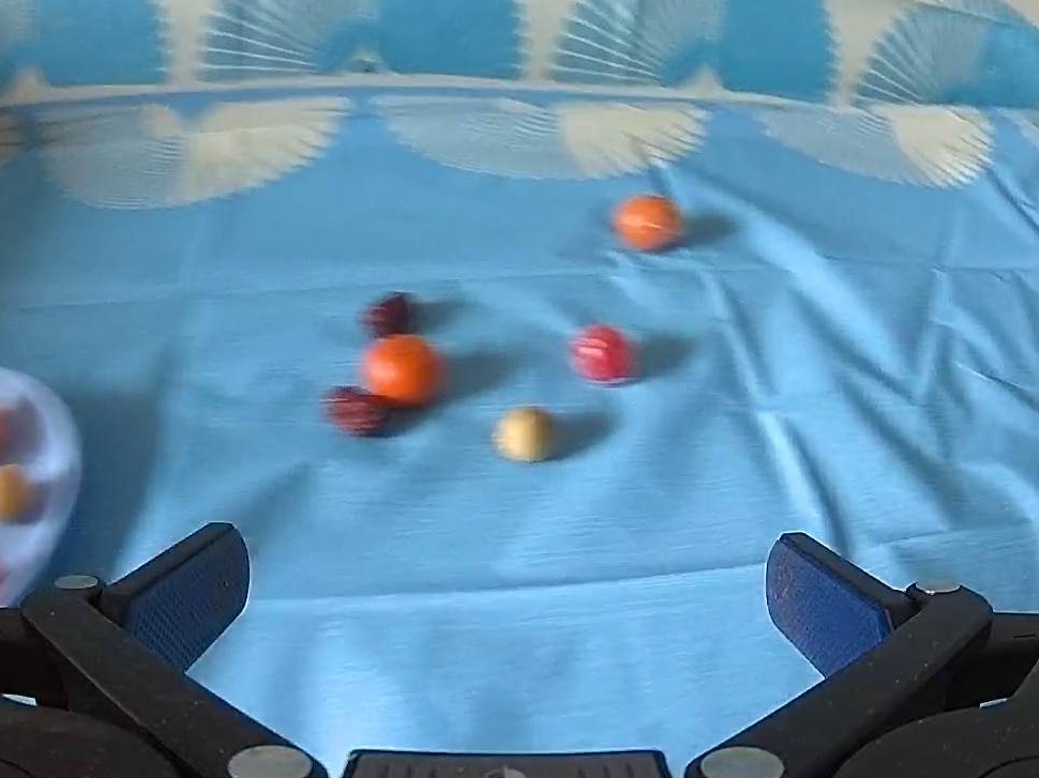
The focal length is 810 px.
* **width of the small orange at pixel column 398, row 366:** 38 millimeters
* **depth of the blue cloth at pixel column 1029, row 380:** 393 millimeters
